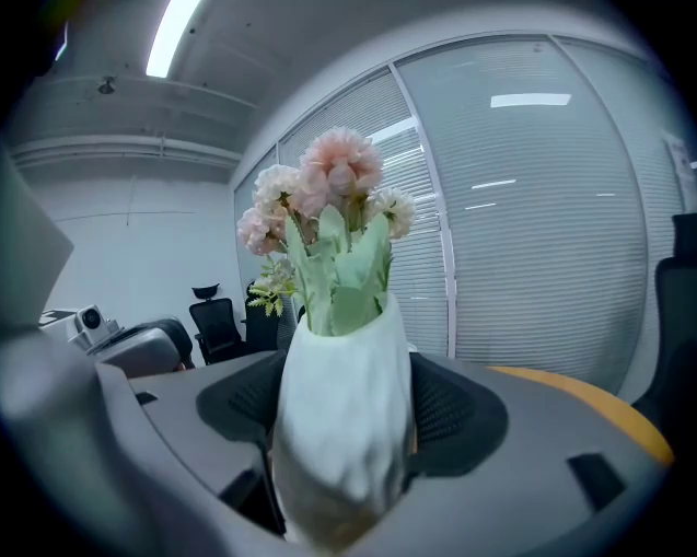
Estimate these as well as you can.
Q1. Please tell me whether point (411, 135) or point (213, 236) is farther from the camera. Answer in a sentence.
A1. My answer is point (213, 236).

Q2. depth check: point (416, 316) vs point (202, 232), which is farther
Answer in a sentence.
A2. It would be point (202, 232).

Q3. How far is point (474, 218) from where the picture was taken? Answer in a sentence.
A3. That's 0.55 metres.

